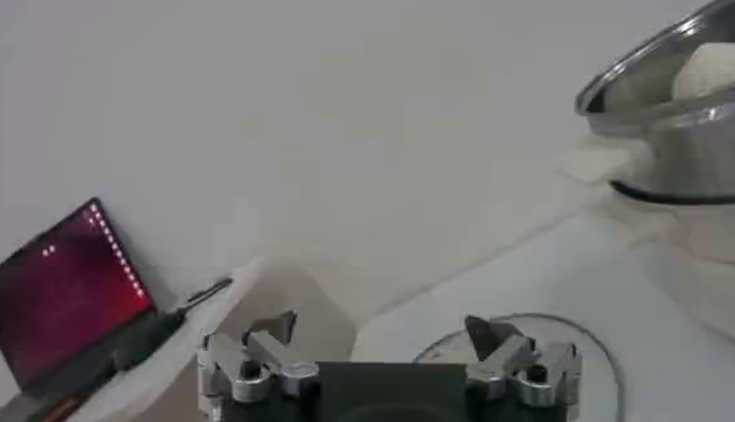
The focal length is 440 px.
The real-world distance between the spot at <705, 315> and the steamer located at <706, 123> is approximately 19 centimeters.
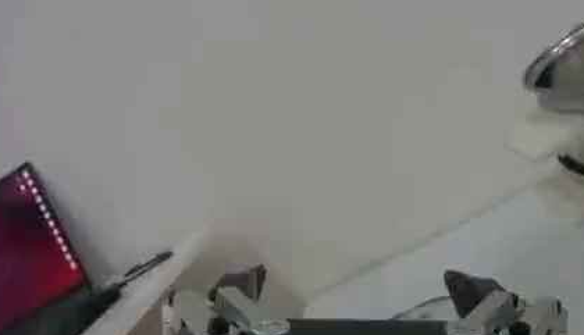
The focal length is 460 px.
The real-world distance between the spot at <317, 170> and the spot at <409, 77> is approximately 20 centimeters.
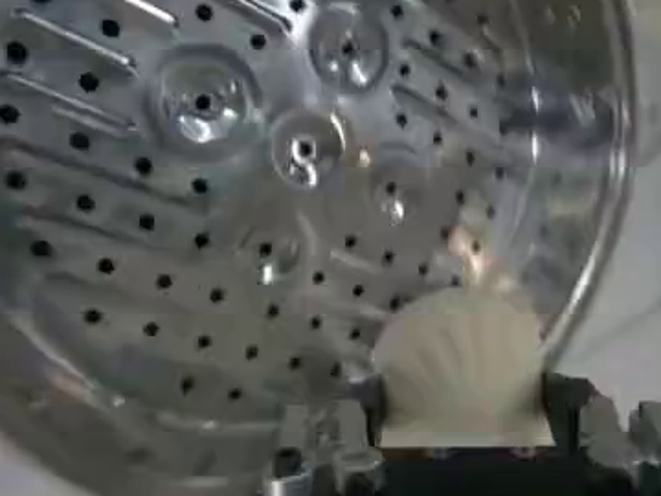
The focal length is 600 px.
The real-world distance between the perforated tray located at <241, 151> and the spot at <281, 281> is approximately 7 centimeters.
